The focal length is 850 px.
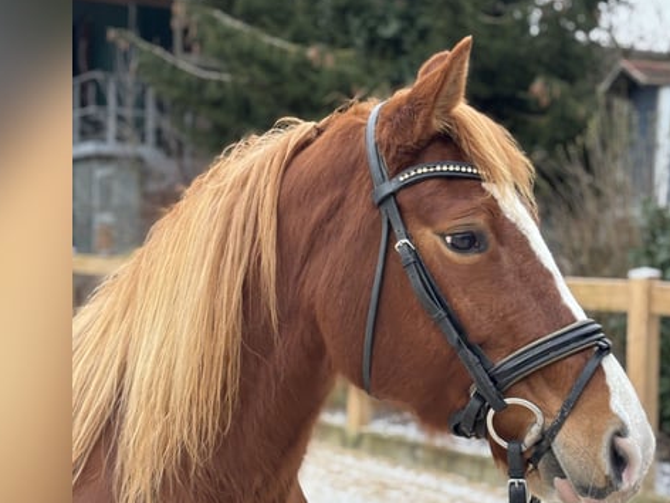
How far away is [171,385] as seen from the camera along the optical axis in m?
1.54

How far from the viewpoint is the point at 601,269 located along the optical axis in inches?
263

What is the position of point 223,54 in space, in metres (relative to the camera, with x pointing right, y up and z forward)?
(-0.99, 1.76, 7.75)

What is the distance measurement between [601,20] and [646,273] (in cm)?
323

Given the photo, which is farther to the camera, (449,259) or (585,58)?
(585,58)

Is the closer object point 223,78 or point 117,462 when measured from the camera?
point 117,462

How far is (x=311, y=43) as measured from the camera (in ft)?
25.5

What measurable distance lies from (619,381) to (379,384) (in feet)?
1.40

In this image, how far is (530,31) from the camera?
7041 mm

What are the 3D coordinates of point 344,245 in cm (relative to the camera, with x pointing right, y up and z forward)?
(2, 1, 156)

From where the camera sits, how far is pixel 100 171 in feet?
39.1

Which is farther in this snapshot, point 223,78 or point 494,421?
point 223,78

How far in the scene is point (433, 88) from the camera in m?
1.52

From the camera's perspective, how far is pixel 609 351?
1.40 meters

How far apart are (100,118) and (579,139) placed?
318 inches

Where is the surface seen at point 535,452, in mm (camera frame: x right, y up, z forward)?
(344, -344, 1424)

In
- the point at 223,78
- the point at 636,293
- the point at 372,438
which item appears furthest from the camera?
the point at 223,78

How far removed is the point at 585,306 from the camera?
5.32 m

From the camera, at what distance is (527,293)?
1420 mm

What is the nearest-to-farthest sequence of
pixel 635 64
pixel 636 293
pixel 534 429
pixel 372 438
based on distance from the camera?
pixel 534 429
pixel 636 293
pixel 372 438
pixel 635 64

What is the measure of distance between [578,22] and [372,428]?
372cm

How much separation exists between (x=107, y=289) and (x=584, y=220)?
5543mm

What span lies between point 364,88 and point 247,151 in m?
5.35
